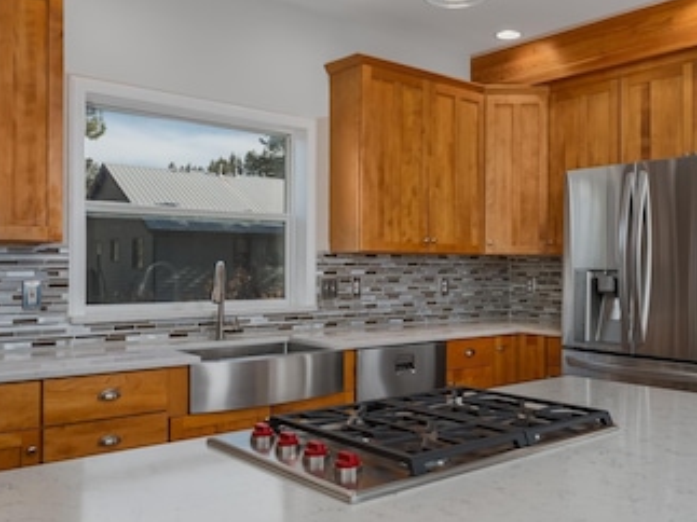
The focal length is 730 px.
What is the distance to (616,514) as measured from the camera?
1.02 metres

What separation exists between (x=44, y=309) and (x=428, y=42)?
2650 millimetres

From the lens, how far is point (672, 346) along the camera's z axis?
3247mm

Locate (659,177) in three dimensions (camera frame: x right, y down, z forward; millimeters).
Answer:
(1493, -400, 3346)

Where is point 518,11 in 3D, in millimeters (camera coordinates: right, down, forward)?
(928, -1352, 3876)

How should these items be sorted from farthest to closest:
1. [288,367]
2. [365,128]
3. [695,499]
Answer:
[365,128] > [288,367] > [695,499]

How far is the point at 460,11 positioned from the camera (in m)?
3.91

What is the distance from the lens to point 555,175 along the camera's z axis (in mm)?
4362

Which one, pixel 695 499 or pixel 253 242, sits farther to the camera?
pixel 253 242

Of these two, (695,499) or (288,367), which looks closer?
(695,499)

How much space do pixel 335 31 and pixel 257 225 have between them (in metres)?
1.17

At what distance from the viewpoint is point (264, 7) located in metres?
3.85

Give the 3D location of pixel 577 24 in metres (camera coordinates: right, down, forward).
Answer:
(1.31, -1.36, 4.05)

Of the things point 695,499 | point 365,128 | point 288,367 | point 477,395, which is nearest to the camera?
point 695,499

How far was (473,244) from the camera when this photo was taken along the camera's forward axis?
429 cm

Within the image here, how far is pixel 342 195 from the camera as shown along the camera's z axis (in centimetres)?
398

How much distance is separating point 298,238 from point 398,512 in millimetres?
3054

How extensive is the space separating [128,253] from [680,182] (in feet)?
8.50

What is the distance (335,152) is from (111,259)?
1271 mm

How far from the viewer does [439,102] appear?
4168mm

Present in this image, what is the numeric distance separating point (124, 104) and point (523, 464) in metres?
2.79

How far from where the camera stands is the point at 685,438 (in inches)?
56.6

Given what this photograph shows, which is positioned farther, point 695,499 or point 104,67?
point 104,67
